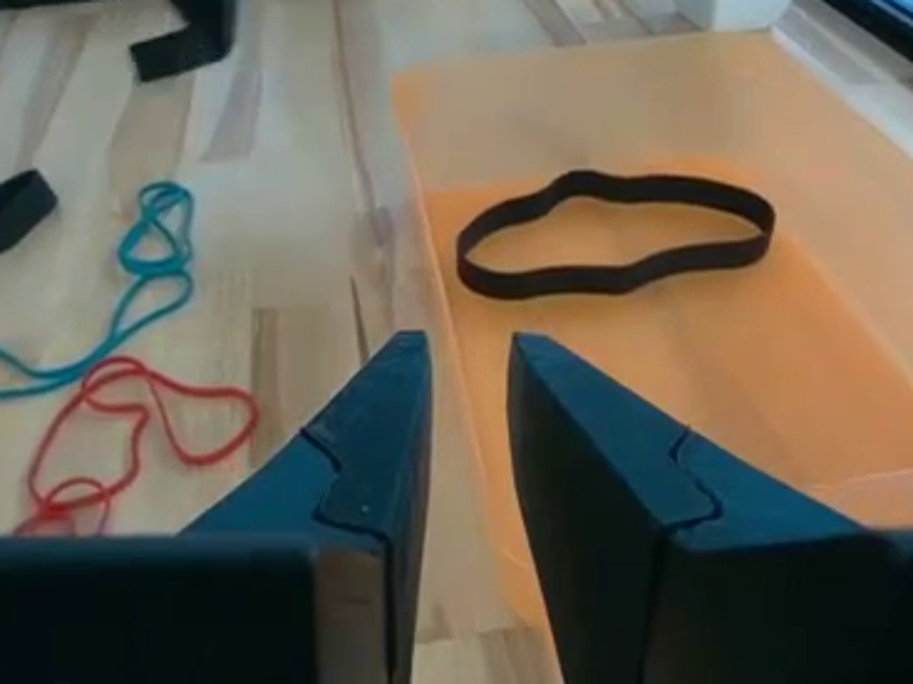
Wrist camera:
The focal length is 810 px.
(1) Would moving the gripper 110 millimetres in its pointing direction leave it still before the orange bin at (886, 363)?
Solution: yes
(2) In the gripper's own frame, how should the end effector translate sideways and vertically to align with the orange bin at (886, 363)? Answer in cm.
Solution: right by 17.2 centimetres; down by 9.7 centimetres
